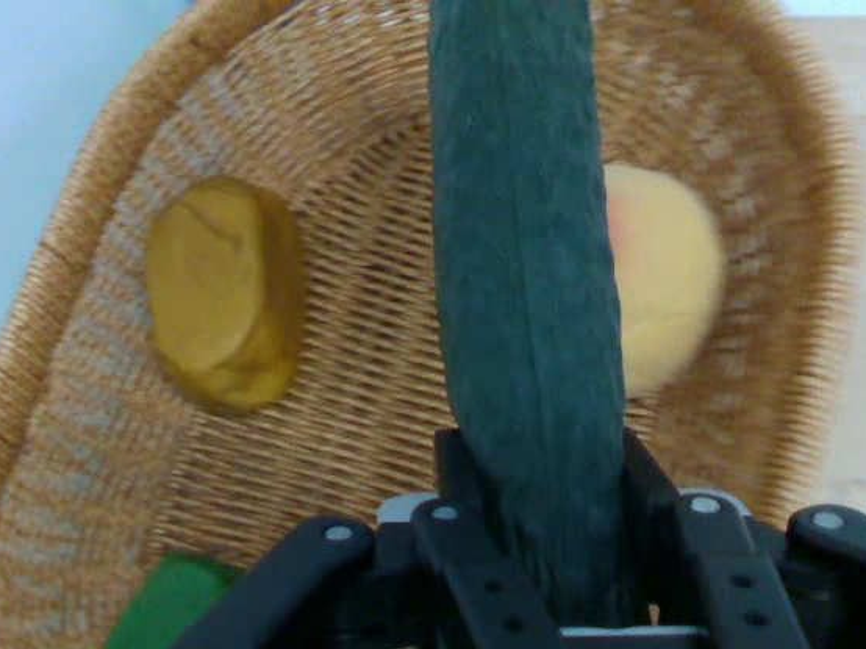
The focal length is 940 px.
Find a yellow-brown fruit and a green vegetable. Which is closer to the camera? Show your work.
Yellow-brown fruit: at (225, 291), depth ≈ 33.0 cm
Green vegetable: at (158, 627), depth ≈ 28.5 cm
Compare the depths: 28.5 < 33.0
Closer: green vegetable
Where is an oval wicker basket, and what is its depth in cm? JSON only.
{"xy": [74, 235], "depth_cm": 34.0}
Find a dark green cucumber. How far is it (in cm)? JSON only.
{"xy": [526, 299], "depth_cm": 17.2}
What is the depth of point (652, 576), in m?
0.157
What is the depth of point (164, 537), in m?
0.361
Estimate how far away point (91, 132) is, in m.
0.345
